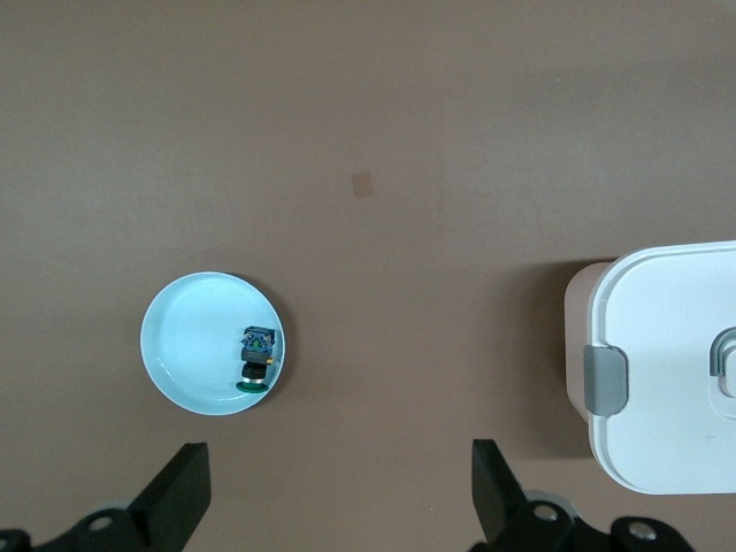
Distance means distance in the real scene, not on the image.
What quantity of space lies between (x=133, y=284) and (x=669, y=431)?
2.033ft

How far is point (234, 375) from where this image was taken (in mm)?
570

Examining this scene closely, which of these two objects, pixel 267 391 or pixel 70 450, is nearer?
pixel 267 391

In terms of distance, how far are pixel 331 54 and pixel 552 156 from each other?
29.4 centimetres

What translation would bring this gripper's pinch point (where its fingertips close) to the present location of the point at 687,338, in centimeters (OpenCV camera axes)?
(29.5, -1.0, 23.4)

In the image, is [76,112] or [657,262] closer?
[657,262]

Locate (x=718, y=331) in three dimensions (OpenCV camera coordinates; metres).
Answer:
(0.311, 0.046, 0.396)

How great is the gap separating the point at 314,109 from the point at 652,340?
0.441m

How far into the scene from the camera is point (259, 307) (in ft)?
1.842

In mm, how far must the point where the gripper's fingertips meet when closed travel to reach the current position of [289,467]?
471

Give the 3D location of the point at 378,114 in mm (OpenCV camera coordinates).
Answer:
(9, -202, 539)

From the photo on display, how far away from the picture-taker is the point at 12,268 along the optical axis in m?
0.578

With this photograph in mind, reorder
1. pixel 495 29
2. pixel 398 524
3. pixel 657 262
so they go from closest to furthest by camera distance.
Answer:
1. pixel 657 262
2. pixel 495 29
3. pixel 398 524

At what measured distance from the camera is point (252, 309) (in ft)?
1.849

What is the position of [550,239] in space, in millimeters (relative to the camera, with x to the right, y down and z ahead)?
(219, -50, 544)

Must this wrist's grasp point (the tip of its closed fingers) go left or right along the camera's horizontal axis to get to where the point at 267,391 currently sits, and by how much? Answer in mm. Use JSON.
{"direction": "left", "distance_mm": 119}

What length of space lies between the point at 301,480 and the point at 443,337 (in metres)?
0.266

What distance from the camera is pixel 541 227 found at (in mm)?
543

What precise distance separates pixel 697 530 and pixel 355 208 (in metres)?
0.600

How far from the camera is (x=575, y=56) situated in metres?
0.523

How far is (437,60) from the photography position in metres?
0.531

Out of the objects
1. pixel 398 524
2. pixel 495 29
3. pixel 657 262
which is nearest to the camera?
pixel 657 262

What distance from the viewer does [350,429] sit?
57.8 cm

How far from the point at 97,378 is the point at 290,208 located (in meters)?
0.345

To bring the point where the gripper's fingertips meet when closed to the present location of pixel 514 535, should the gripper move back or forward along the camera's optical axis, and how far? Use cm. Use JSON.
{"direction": "back", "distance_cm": 6.8}

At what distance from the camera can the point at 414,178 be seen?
545 millimetres
